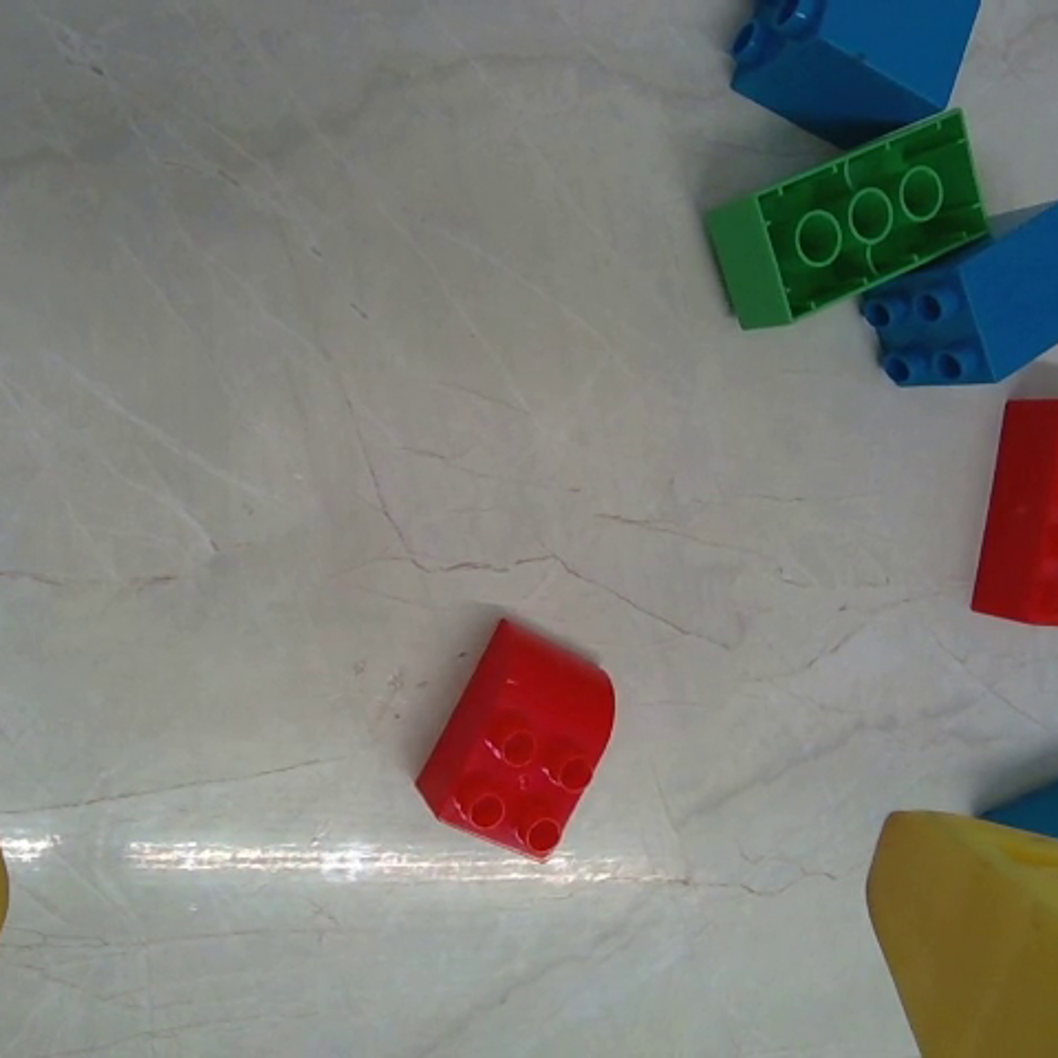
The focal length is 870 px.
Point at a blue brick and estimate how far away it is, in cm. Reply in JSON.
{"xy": [851, 71], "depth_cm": 19.4}
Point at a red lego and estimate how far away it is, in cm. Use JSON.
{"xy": [519, 750], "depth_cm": 19.8}
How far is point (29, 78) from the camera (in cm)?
17.2
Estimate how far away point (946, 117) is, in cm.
20.8
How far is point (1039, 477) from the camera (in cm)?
24.2
